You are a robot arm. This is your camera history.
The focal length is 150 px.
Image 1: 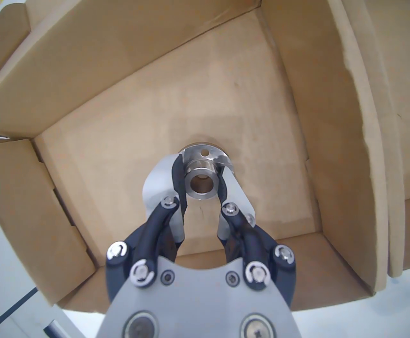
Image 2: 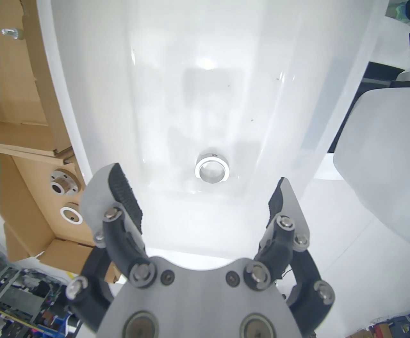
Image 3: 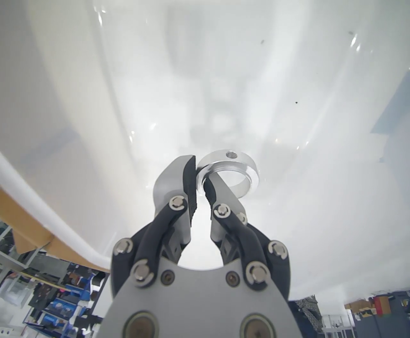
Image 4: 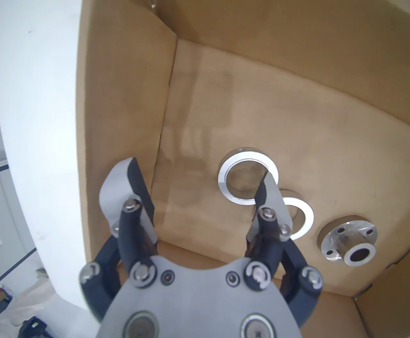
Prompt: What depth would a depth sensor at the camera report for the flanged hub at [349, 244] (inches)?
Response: The depth is 5.1 inches.

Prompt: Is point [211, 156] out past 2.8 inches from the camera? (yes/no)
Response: yes

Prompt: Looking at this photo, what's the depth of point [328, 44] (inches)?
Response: Roughly 2.9 inches from the viewpoint.

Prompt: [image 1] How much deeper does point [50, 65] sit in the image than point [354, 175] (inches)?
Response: Point [50, 65] sits 1.2 inches further back.

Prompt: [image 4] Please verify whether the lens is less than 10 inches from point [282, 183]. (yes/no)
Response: yes

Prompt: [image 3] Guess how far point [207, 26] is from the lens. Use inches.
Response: About 3.7 inches from the camera.

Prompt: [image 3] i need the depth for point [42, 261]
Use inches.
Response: Its depth is about 113.3 inches.

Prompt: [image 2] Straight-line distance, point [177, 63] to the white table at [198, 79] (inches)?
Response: ~1.1 inches

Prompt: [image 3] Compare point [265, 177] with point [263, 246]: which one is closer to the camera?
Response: Closer: point [263, 246]

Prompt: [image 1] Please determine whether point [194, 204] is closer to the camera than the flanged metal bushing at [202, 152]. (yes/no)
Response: no

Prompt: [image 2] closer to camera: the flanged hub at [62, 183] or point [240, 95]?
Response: Point [240, 95] is closest.

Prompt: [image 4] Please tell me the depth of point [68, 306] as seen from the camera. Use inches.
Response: Roughly 40.9 inches from the viewpoint.

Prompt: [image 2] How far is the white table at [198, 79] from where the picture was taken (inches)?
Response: Estimated at 6.8 inches.

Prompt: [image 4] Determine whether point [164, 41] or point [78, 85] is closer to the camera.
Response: Point [78, 85], I think.

